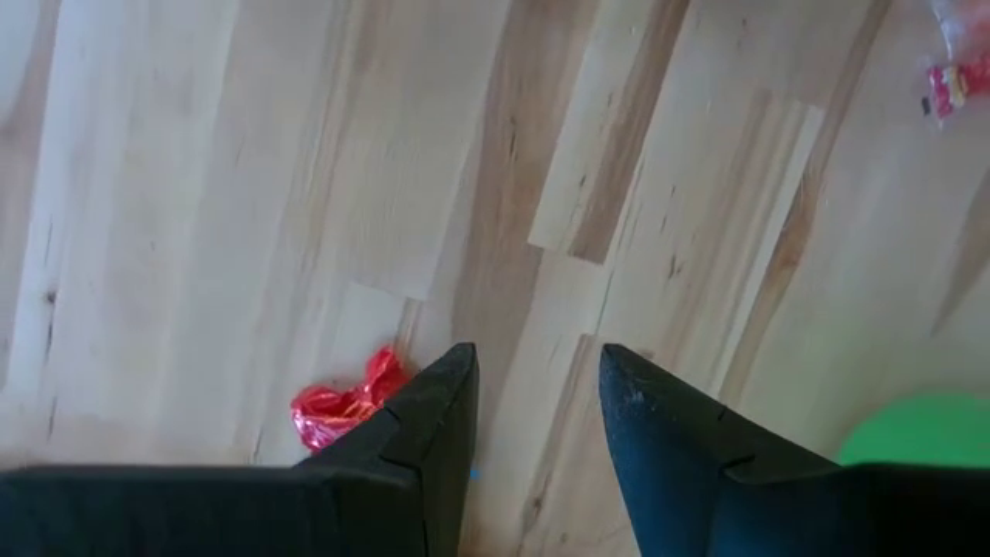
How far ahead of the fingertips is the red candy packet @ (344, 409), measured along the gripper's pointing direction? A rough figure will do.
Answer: About 14 centimeters.
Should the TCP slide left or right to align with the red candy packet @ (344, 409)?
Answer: Left.
